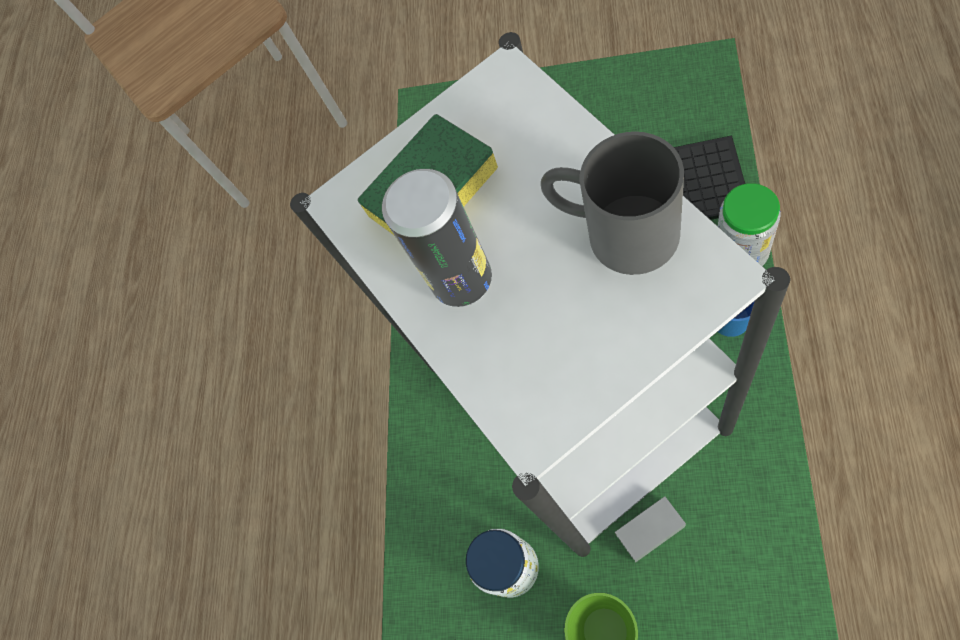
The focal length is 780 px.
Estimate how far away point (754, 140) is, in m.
2.052
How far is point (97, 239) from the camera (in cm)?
239.4
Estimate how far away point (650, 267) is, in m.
0.613
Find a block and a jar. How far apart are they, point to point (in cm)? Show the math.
Block: pixel (650, 529), depth: about 97.9 cm
Jar: pixel (751, 219), depth: about 100.0 cm
Difference in the image plane: about 41.5 cm
Depth difference = 100.0 - 97.9 = 2.1 cm
Total distance = sqrt(difference in the image plane^2 + depth difference^2) = sqrt(41.5^2 + 2.1^2) = 41.6 cm
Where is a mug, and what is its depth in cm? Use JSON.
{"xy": [627, 190], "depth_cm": 63.5}
